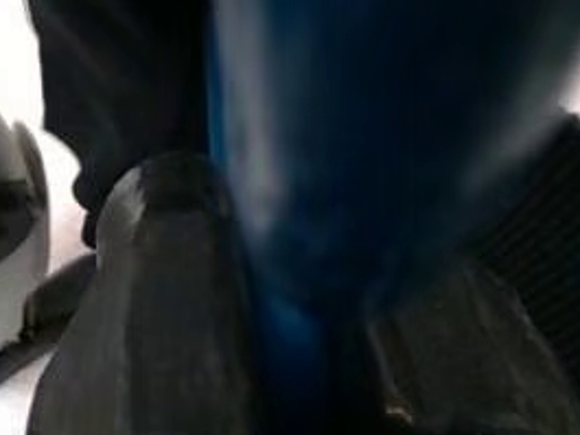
Q: Need depth of the point at column 303, row 27 from the camera.
A: 8.2 cm
Q: How far does the camera sit from the point at column 309, row 381?
A: 7.2 cm
Q: Camera-to-point at column 259, row 291 range?
A: 7.7 cm
Q: What's the distance to the point at column 443, row 71 from the camera position?
A: 8.3 cm
Q: Looking at this photo, what's the depth of the point at column 519, row 363?
A: 7.5 cm
Q: Along the viewing direction, how far away is the point at column 285, row 363?
A: 7.3 cm
Q: Looking at this photo, what's the depth of the point at column 427, row 3?
A: 7.8 cm
